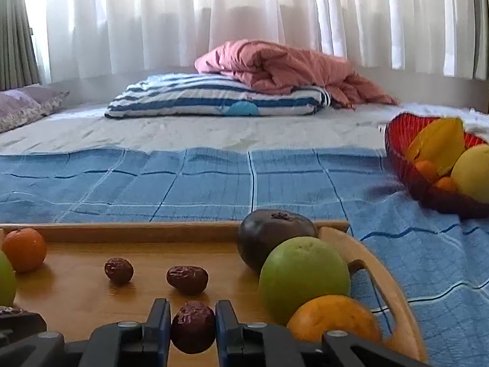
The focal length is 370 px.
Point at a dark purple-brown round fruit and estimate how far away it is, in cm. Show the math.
Position in the image: (264, 230)
Edge pixels: (239, 253), (299, 214)
Size in the image = sqrt((299 - 239)^2 + (253 - 214)^2) = 72 px
Actual size ≈ 5.6 cm
Distance = focal length * actual size / size in the image = 370 * 5.6 / 72 = 28.8 cm
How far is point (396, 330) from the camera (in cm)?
18.1
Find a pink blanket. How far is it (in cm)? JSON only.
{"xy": [272, 67], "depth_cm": 103.8}
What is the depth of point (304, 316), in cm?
17.6
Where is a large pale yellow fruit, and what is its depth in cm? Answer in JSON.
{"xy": [482, 174], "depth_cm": 34.6}
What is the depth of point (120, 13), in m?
1.493
